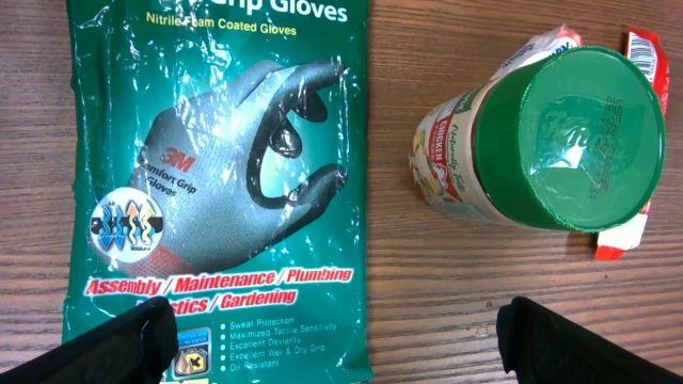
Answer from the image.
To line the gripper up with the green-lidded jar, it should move 0.072 metres to the right and 0.032 metres up.
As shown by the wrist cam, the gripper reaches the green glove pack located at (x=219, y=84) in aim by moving up.
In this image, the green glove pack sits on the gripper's left.
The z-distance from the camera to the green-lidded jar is 0.117 metres.
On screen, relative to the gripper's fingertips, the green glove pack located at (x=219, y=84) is higher.
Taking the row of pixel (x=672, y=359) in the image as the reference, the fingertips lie above it.
